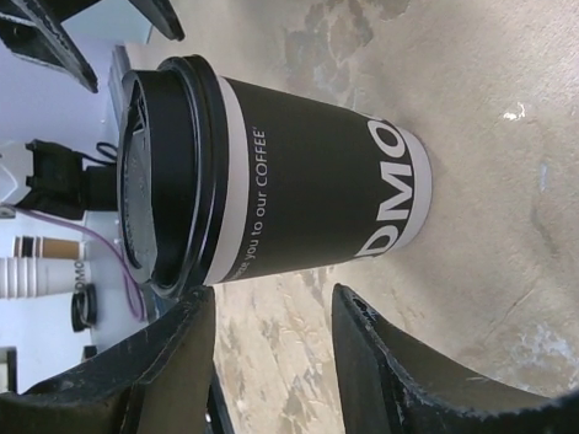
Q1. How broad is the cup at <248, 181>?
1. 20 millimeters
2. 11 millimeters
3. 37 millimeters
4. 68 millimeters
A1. 4.

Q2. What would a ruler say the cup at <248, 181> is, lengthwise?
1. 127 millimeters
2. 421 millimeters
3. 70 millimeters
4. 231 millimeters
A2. 1.

